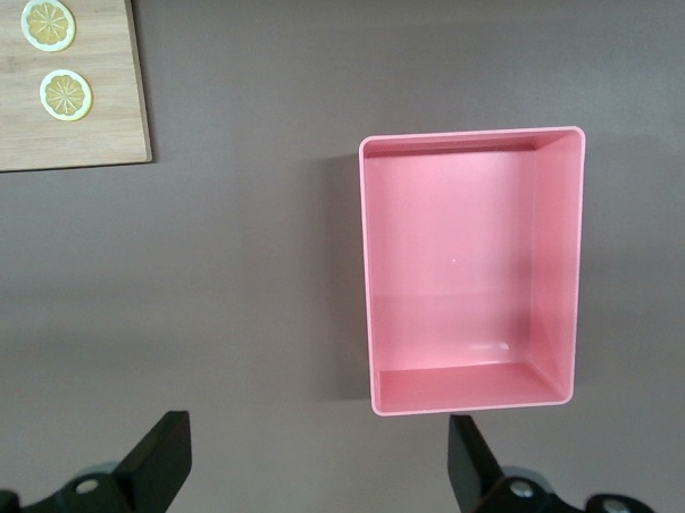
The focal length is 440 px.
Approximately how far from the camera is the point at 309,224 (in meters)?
0.58

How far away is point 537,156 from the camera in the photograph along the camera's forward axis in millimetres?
560

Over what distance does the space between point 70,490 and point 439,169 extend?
0.53 meters

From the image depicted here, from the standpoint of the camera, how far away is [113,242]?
582 mm

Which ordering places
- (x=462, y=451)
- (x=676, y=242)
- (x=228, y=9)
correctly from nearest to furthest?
(x=462, y=451) < (x=228, y=9) < (x=676, y=242)

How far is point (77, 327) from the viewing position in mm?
602

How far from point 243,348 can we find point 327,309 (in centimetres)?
12.9

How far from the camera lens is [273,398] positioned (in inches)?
24.41

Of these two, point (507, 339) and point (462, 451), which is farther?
point (507, 339)

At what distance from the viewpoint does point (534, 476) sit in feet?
2.10

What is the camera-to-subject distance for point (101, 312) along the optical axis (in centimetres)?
59.8

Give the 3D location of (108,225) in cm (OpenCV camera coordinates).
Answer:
(-30.5, -4.1, 57.8)

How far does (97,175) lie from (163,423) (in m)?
0.52

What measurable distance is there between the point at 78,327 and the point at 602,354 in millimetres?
728

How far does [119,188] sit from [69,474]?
16.84 inches

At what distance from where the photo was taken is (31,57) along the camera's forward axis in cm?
53.0

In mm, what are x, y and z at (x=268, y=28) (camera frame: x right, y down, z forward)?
(-89, -276, 536)

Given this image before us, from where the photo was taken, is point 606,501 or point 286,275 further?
point 286,275

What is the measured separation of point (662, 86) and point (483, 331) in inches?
15.22

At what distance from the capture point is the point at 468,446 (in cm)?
12.2

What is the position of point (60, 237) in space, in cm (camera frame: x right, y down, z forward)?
(-36.9, -2.4, 58.1)

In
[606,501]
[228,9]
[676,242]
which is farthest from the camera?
[676,242]

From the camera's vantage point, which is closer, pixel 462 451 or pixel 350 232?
pixel 462 451
